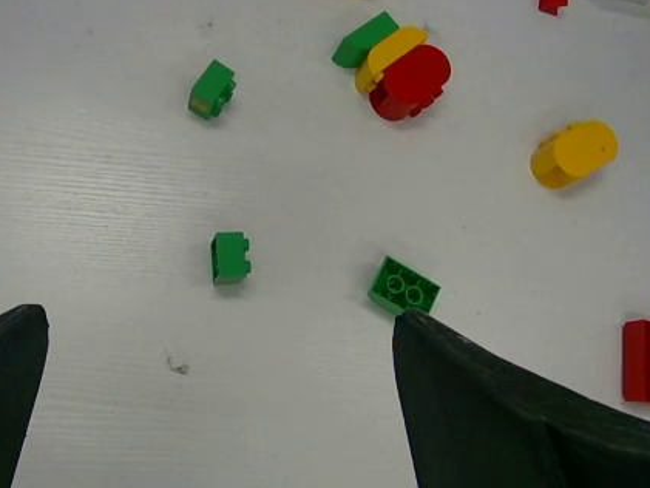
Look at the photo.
[request] If a vertical line is drawn on the image halfway between the small green lego at x=400, y=288 and the yellow lego at x=572, y=155, is the yellow lego at x=572, y=155 to its left or right?
(A) right (B) left
[reply] (A) right
[request] Cutting a strip off one side of this photo to lose the small green lego at x=400, y=288 but keep the yellow lego at x=572, y=155, which side should I cut, left or right?
(A) right (B) left
[reply] (B) left
[request] To crop the yellow lego at x=572, y=155 out of the photo while keeping the small green lego at x=400, y=288, which edge should you trim from: top or bottom?
(A) bottom (B) top
[reply] (B) top
